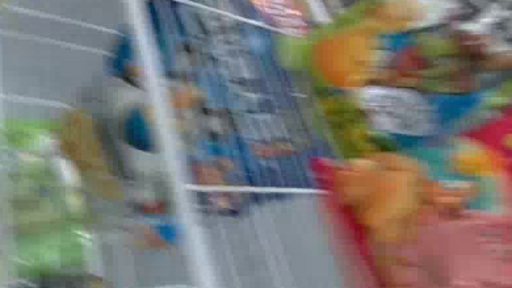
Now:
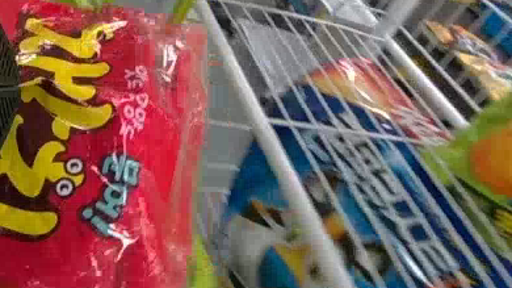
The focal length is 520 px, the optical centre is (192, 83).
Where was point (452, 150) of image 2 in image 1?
[307, 42]
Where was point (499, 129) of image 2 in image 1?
[343, 30]
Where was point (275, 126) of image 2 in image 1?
out of view
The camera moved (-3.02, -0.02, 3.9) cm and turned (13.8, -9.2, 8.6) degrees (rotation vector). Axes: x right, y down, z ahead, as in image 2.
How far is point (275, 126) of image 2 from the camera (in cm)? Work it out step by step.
Match in image 1: out of view, so can't triangulate
Depth ≈ 50.5 cm
